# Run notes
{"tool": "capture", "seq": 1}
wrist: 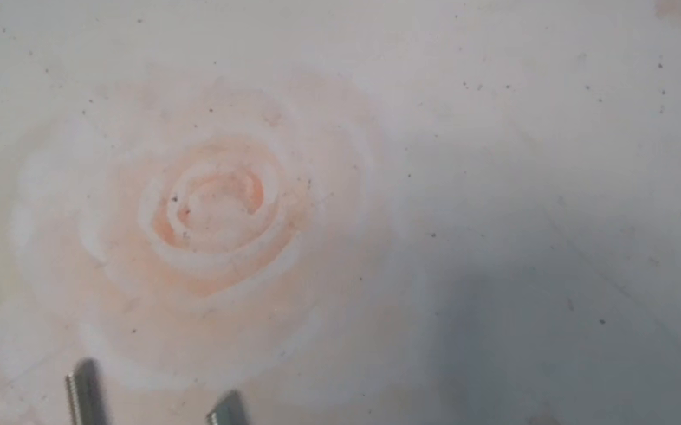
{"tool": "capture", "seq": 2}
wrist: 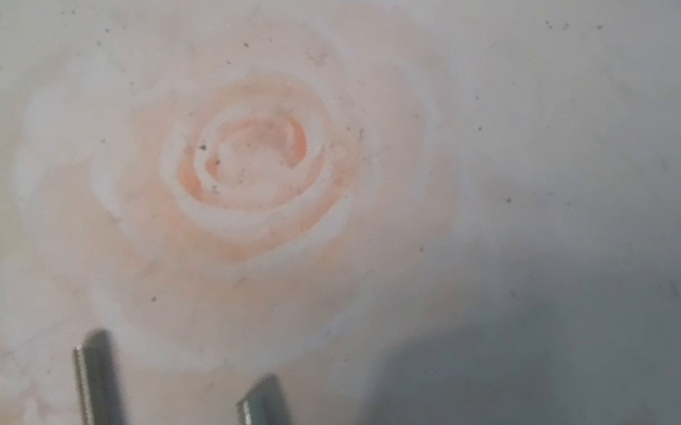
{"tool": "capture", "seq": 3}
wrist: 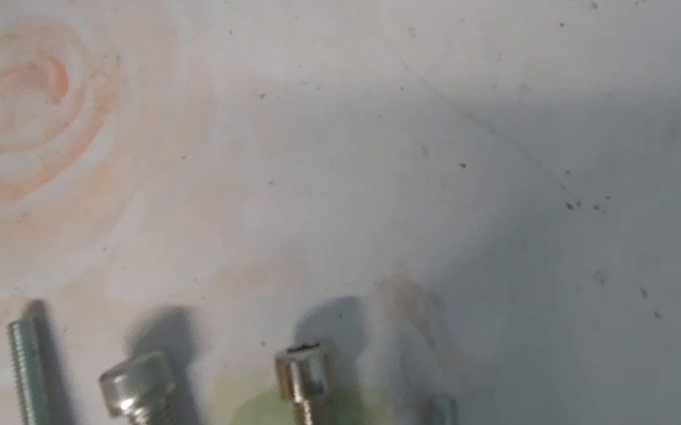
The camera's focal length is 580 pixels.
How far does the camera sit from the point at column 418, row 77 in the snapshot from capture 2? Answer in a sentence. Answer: The range from the camera to the point at column 418, row 77 in the snapshot from capture 2 is 5.1 inches.
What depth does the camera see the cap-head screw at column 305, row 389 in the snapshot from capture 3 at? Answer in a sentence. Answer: From the lens, the cap-head screw at column 305, row 389 in the snapshot from capture 3 is about 4.6 inches away.
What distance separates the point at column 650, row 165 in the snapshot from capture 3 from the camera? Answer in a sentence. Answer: The camera is separated from the point at column 650, row 165 in the snapshot from capture 3 by 4.7 inches.
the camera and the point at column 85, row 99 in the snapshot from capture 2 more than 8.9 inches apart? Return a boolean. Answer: False
